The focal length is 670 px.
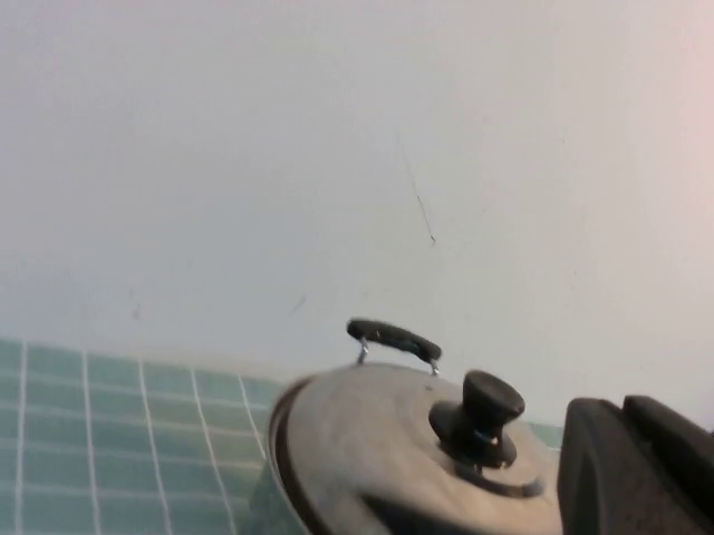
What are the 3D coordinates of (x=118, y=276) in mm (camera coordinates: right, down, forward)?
(-208, 0, 603)

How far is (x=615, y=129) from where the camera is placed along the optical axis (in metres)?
0.704

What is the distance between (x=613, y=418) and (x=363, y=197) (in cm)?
55.5

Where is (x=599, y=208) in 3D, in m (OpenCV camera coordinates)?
(0.274, -0.075, 0.752)

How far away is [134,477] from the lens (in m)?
0.514

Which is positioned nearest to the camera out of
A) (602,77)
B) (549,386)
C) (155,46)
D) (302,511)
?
(302,511)

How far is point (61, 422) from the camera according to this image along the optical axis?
53.2cm

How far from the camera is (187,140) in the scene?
1.856 ft

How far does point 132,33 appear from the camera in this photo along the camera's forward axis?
0.513 meters

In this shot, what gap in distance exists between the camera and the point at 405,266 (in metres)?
0.704

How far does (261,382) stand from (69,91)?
1.104ft

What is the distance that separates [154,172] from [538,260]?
1.401 feet

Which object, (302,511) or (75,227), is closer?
(302,511)

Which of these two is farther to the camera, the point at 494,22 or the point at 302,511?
the point at 494,22

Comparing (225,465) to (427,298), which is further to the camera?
(427,298)

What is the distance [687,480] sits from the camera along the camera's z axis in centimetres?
8.8

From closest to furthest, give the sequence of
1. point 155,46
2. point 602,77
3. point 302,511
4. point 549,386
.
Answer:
point 302,511 < point 155,46 < point 602,77 < point 549,386

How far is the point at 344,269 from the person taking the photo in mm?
680

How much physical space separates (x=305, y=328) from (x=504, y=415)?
0.335 m

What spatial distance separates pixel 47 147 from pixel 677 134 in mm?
628

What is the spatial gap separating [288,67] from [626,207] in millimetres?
425

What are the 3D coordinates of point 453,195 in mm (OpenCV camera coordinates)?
(101, -82, 679)

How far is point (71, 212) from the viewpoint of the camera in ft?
1.845
